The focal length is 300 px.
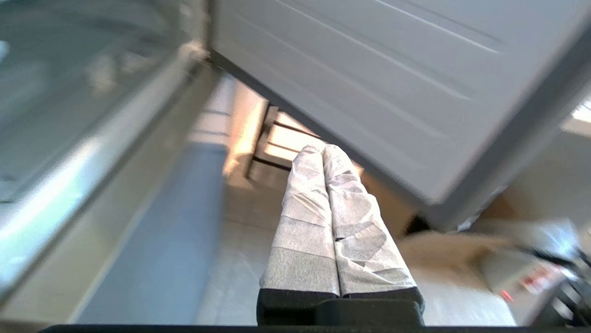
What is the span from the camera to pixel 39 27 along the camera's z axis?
0.289m

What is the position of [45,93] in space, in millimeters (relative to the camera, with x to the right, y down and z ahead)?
(-249, -77, 302)

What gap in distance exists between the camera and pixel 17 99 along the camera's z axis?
0.272 metres

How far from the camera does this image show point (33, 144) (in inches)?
11.60

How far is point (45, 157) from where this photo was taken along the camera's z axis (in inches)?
12.21

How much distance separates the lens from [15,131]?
10.73 inches

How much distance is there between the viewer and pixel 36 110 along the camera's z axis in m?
0.294

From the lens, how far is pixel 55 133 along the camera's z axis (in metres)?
0.321

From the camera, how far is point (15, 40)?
0.869ft

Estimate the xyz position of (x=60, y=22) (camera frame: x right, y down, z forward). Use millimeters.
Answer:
(-243, -154, 313)

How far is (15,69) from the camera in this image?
267 mm
